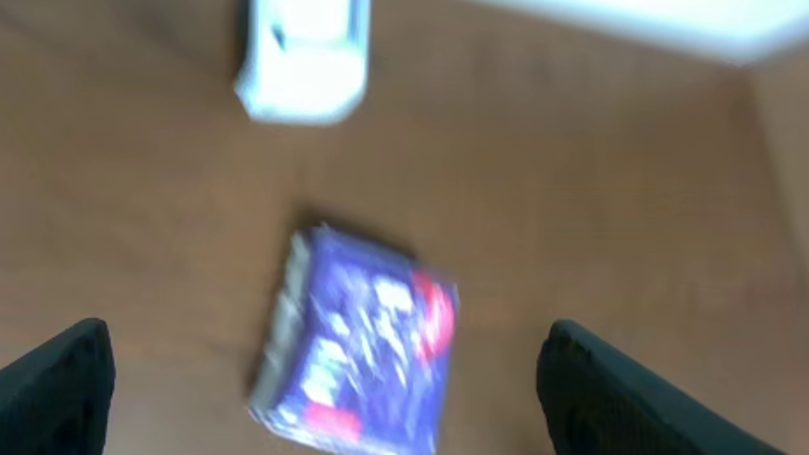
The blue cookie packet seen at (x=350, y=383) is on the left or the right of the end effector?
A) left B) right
B)
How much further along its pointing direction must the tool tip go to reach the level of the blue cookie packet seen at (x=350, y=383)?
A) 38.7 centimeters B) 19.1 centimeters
B)
